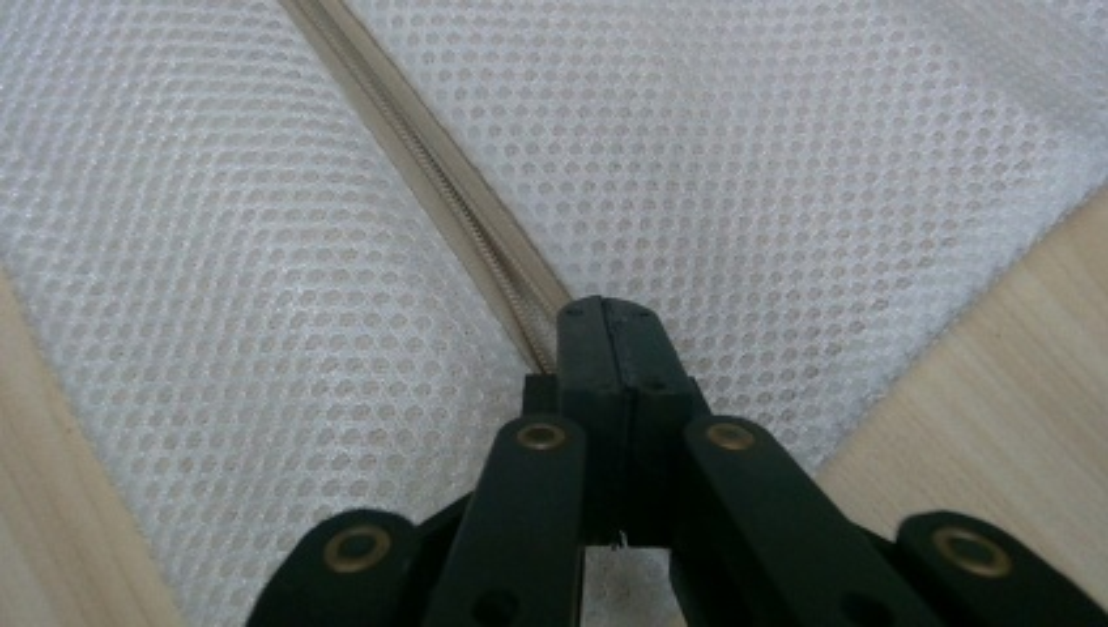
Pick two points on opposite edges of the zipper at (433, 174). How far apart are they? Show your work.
Physical size ≈ 1.2 cm
Endpoints: (412, 189), (464, 154)
Size in the image = √((464 - 412)² + (189 - 154)²) = 63 px
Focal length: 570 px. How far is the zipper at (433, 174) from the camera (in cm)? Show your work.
Depth = focal length · physical size / size in the image = 570 · 1.2 / 63 = 10.9 cm
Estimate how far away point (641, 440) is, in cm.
7.1
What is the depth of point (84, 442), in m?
0.110
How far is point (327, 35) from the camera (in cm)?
11.8
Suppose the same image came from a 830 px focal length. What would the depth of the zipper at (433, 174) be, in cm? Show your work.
Depth = focal length · physical size / size in the image = 830 · 1.2 / 63 = 15.8 cm
